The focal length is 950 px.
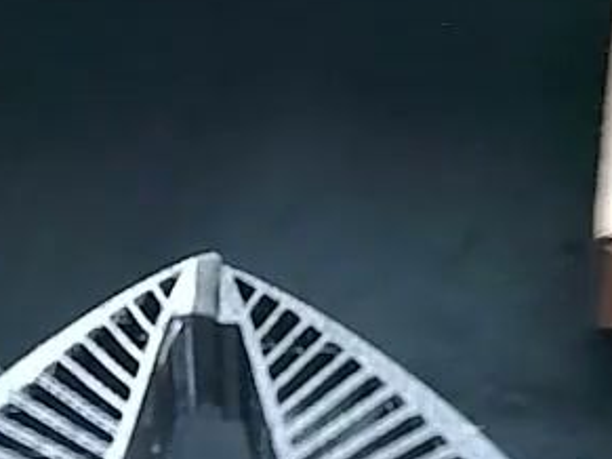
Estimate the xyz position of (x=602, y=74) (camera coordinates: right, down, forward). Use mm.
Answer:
(104, -54, 335)

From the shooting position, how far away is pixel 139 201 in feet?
0.990

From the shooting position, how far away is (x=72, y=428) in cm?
9.8

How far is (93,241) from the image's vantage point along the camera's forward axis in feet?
0.955

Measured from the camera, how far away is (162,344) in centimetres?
11.2

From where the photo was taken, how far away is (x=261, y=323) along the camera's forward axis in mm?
117

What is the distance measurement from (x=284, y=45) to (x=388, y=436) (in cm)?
26.8

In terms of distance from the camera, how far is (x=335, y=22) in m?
0.358

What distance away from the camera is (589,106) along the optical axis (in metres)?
0.325

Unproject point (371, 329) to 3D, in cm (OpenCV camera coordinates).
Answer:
(1.8, 2.8, 27.4)

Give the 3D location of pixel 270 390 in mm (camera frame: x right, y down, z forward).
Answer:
(-4, 17, 102)

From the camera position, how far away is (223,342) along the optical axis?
0.118m

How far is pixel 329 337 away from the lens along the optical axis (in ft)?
0.358

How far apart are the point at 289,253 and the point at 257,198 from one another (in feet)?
0.078

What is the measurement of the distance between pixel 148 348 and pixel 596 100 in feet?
0.831
